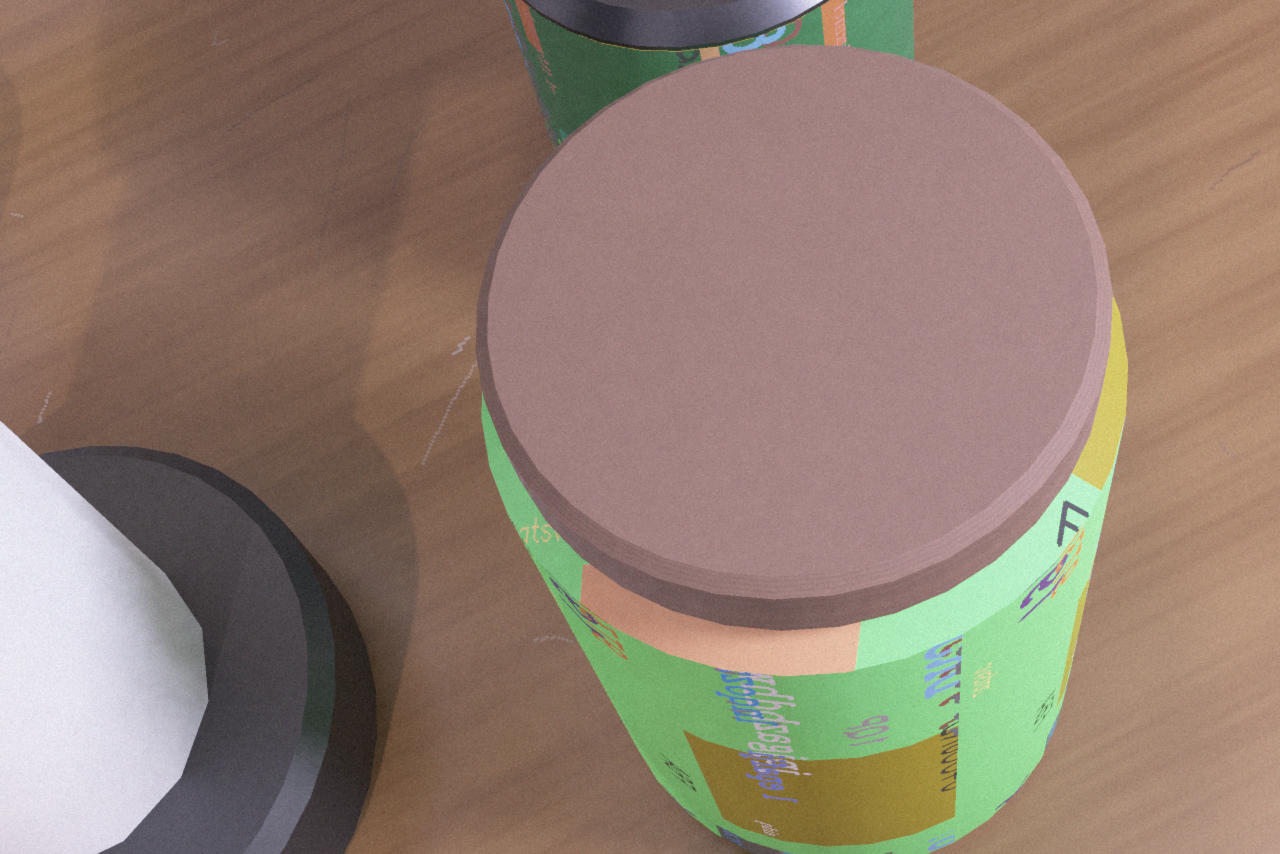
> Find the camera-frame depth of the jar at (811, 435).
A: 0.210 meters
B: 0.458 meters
A
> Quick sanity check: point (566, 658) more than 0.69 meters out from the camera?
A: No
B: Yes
A
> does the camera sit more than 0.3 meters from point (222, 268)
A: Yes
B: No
A
